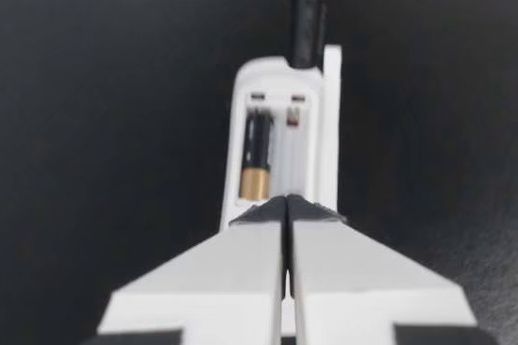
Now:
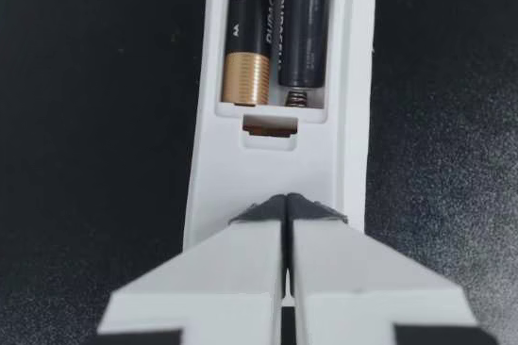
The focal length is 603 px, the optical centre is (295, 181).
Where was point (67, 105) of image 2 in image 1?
[135, 207]
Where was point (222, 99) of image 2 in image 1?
[239, 196]
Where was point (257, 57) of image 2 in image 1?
[261, 171]
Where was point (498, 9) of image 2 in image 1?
[418, 145]
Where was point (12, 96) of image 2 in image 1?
[100, 202]
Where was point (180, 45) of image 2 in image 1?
[211, 169]
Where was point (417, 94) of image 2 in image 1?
[367, 199]
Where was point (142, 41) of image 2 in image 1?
[186, 166]
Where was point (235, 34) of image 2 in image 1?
[248, 158]
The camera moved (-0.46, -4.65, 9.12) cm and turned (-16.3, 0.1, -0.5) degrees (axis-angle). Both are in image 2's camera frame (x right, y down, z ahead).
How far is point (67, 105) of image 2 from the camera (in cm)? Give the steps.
In image 1: (135, 207)
Lens distortion: small
With the camera's turn undone = (135, 207) rotated by (16.3, -0.1, 0.5) degrees = (130, 31)
Shift in y = 31 - 105 = -74 px
Pixels from centre = 31 - 181 = -150 px
Depth = (focal length * move down - pixels from centre * move ahead) / shift = (603 * (-4.65) - (-150) * 9.12) / (-74) = (-2803.95 - (-1368)) / (-74) = -1435.95 / (-74) = 19.4 cm
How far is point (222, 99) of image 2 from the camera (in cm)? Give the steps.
In image 1: (239, 196)
Lens distortion: small
With the camera's turn undone = (239, 196) rotated by (16.3, -0.1, 0.5) degrees = (237, 20)
Shift in y = 20 - 99 = -79 px
Pixels from centre = 20 - 181 = -161 px
Depth = (focal length * move down - pixels from centre * move ahead) / shift = (603 * (-4.65) - (-161) * 9.12) / (-79) = (-2803.95 - (-1468.32)) / (-79) = -1335.63 / (-79) = 16.9 cm
